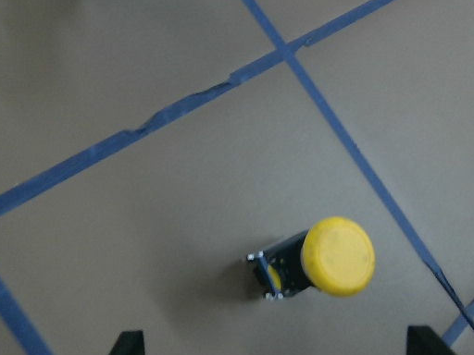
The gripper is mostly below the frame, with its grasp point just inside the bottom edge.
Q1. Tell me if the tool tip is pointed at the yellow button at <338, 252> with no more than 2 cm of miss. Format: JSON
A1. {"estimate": false}

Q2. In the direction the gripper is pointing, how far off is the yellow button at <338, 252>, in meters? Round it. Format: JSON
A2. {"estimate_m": 0.05}

